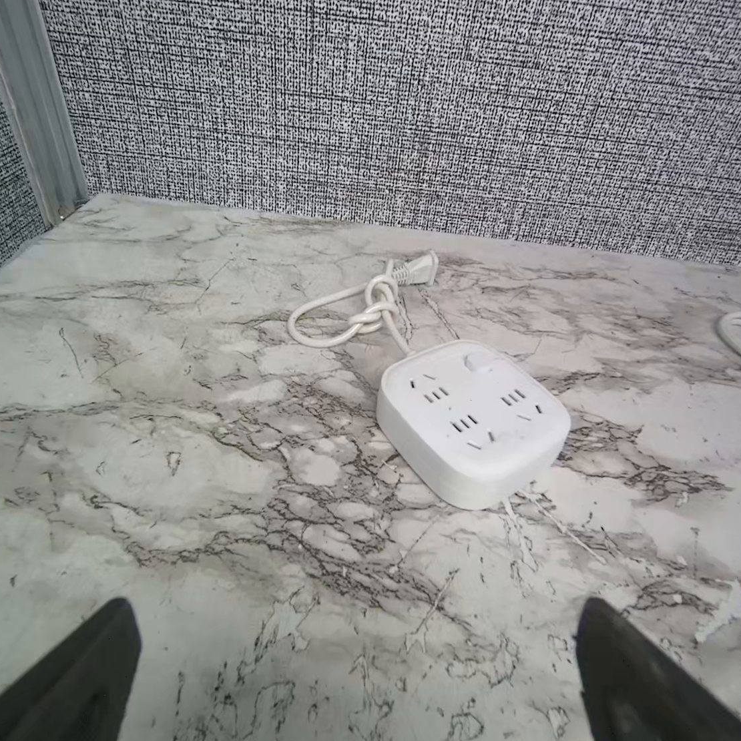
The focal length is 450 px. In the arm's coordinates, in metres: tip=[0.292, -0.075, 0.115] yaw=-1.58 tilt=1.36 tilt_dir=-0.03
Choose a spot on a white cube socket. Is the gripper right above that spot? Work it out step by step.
White cube socket: at (468, 422)
Spot straight below the gripper: below the picture
Gap right in the picture ≈ 0.079 m
Gap up in the picture ≈ 0.142 m
Picture right, in the arm's axes = (cos(yaw), sin(yaw)) = (cos(-1.58), sin(-1.58)) = (-0.009, -1.000)
Picture up, in the arm's axes = (-sin(yaw), cos(yaw)) = (1.000, -0.009)
Move = gap right * picture right + gap up * picture up = 0.079 * (-0.009, -1.000) + 0.142 * (1.000, -0.009) = (0.141, -0.080) m
Target = tip + move = (0.292, -0.075) + (0.141, -0.080) = (0.433, -0.155) m
Length of the move = sqrt(0.141^2 + (-0.080)^2) = 0.162 m
Lined up (within 0.02 m)? 0.162 >= 0.02, so no
